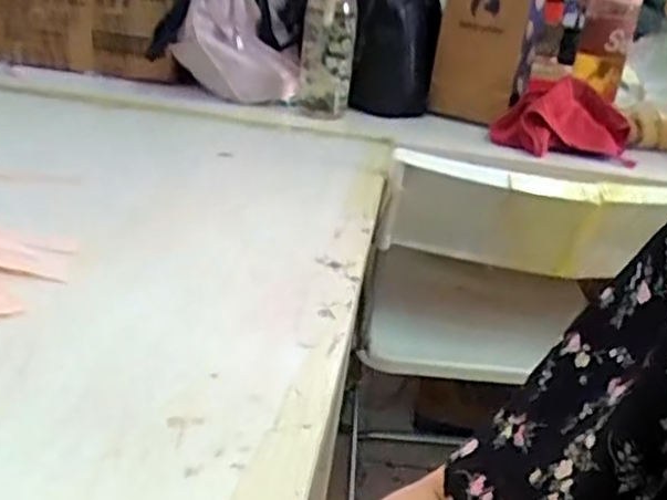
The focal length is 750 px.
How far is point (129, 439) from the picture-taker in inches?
15.97

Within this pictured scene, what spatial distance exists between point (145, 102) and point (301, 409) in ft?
2.352

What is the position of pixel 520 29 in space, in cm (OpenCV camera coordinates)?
(26.6, -31.4, 105.9)

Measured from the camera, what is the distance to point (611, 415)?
0.246 meters

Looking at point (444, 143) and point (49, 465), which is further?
point (444, 143)

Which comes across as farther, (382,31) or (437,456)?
(437,456)

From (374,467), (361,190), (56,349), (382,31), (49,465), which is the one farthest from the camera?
(374,467)

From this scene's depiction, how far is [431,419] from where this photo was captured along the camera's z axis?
5.145 ft

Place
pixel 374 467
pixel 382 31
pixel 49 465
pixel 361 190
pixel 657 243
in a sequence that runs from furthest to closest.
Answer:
pixel 374 467, pixel 382 31, pixel 361 190, pixel 49 465, pixel 657 243

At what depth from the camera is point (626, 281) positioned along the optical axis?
28.0cm

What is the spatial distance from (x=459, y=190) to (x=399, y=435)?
2.909ft

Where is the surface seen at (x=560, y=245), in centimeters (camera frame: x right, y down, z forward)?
(27.4, -0.6, 89.8)

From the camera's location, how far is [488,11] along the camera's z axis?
1.040 metres

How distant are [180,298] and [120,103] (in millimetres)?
572

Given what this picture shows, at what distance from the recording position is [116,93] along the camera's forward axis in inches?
41.36

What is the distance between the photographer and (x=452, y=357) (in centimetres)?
113.9

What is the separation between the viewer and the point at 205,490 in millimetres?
375

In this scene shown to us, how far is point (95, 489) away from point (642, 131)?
3.098 ft

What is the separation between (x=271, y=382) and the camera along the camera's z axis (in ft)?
1.528

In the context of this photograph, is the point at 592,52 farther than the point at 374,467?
No

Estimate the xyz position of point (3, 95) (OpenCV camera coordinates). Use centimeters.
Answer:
(-46.9, -22.0, 107.3)

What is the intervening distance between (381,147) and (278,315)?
464 mm

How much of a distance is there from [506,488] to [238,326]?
11.25 inches
